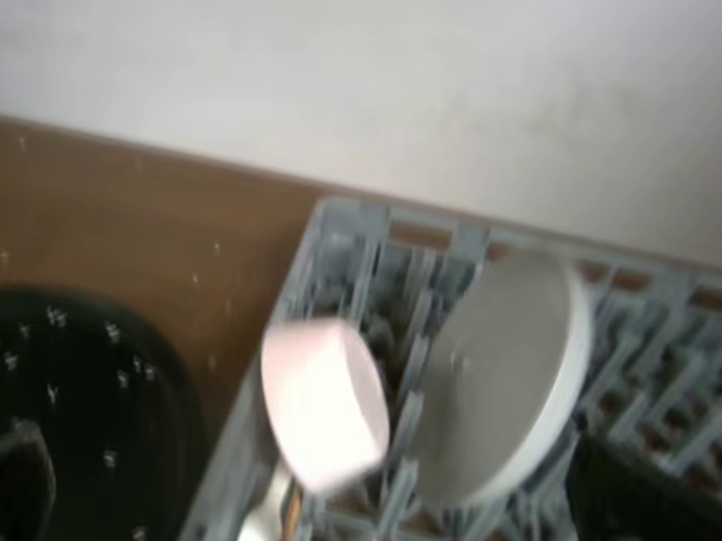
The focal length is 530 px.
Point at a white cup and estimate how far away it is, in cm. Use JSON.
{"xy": [324, 387], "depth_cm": 32.7}
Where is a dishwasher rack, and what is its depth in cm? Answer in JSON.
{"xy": [706, 392], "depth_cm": 49.0}
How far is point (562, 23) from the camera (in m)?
0.559
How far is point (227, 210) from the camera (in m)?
0.671
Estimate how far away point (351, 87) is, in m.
0.655
